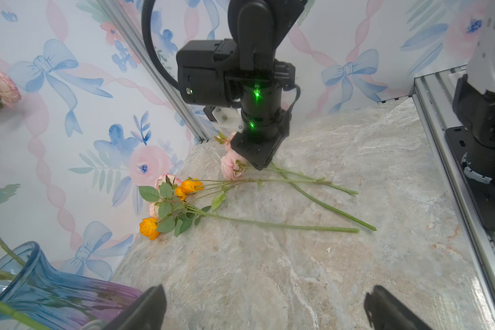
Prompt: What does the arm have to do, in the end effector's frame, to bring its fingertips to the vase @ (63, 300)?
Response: left: 297 millimeters, down: 207 millimeters, forward: 145 millimeters

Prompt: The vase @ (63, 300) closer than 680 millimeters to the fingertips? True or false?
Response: true

